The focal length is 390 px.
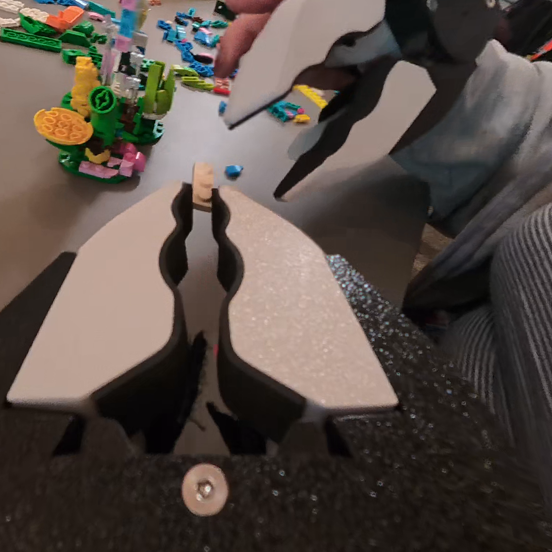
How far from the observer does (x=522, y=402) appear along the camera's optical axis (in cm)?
22.8

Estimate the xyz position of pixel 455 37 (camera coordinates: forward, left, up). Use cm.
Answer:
(18.3, -7.9, 11.0)

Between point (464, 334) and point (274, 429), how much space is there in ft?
0.871

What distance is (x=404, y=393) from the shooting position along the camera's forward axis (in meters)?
0.074

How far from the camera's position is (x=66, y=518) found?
0.047 m

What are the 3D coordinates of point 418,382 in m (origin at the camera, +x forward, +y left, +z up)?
(0.076, -0.022, -0.017)

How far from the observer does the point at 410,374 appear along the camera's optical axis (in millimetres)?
78

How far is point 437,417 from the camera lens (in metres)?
0.072

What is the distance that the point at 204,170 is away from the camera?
5.47 inches

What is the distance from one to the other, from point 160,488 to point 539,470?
0.205 meters

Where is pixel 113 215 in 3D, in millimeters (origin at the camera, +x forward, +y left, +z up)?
(214, 98, 36)

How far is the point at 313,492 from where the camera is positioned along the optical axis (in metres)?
0.056

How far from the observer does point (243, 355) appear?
0.243 ft

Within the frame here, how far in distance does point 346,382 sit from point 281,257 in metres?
0.034

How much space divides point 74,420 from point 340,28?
0.528 ft

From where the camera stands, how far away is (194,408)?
0.575 ft
